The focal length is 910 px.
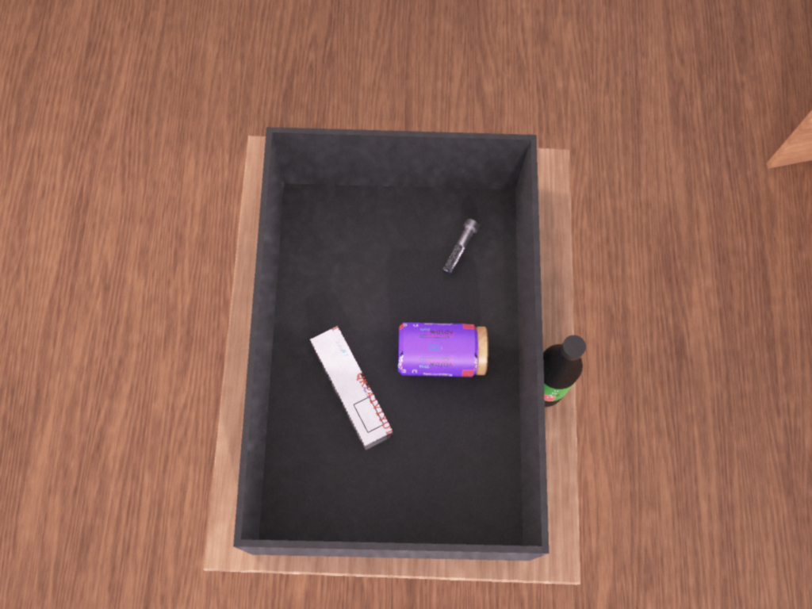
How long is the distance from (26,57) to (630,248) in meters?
1.614

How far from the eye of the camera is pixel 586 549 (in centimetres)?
197.4

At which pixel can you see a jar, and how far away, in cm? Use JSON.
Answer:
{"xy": [442, 350], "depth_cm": 132.5}

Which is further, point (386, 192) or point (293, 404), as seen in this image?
point (386, 192)

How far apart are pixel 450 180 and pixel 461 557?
0.592 m

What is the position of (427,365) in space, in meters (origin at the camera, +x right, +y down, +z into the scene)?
(0.031, 0.090, 1.332)

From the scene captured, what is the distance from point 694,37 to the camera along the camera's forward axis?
7.893ft

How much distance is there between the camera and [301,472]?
1341mm

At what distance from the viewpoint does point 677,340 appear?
2.132 meters

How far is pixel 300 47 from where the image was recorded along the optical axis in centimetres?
236.9

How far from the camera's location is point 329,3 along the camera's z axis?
2415mm

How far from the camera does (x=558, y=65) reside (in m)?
2.369

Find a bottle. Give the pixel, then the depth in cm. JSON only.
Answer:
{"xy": [562, 368], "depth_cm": 122.2}

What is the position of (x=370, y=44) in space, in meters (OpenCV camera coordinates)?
(-0.093, -0.681, 2.377)

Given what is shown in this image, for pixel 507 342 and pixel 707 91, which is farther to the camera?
pixel 707 91

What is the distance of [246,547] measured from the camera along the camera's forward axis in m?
1.155

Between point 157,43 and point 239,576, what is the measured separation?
136.4 centimetres

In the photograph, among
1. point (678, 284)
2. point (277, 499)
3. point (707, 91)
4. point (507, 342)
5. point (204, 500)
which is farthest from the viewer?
point (707, 91)

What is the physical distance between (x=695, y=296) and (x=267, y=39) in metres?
1.272
